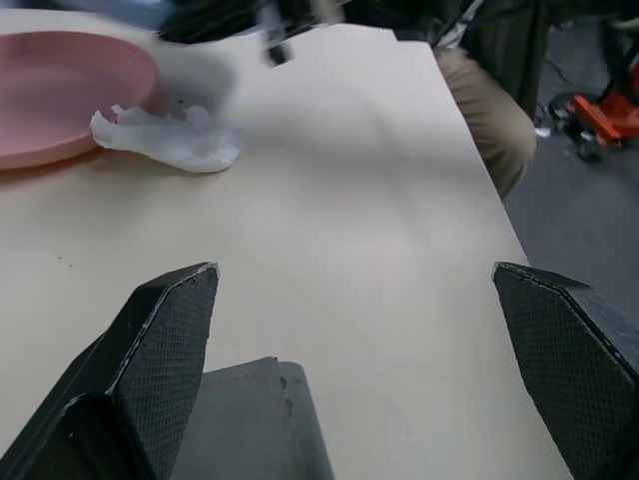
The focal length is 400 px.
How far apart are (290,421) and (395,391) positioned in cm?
6.2

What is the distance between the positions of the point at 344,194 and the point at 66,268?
0.178 m

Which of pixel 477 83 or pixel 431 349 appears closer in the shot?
pixel 431 349

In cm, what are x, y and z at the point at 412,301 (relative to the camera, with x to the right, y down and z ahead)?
(5.2, 3.4, 22.0)

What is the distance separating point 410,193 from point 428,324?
0.350ft

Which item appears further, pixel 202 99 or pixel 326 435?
pixel 202 99

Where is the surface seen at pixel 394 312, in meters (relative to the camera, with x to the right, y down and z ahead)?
(0.041, 0.039, 0.215)

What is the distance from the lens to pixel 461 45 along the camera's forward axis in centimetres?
92.4

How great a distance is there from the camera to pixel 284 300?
0.216m

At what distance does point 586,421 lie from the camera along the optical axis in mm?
66

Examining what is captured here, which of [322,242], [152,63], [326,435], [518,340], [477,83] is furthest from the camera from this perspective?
[477,83]

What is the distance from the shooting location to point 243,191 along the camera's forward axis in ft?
0.898

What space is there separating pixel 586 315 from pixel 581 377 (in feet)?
0.035

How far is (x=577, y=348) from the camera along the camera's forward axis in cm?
6.8

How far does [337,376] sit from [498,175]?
81.1 centimetres

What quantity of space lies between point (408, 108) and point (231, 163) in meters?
0.176

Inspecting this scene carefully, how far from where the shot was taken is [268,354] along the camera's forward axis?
0.195 meters

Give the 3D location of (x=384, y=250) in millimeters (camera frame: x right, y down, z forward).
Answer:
(40, 6, 244)

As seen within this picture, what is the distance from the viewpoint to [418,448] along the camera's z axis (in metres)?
0.170

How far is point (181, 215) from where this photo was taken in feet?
0.839

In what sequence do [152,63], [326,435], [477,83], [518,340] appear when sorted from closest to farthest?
[518,340]
[326,435]
[152,63]
[477,83]

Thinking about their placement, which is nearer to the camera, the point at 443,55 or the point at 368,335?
the point at 368,335

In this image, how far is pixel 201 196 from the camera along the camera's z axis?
26.9cm
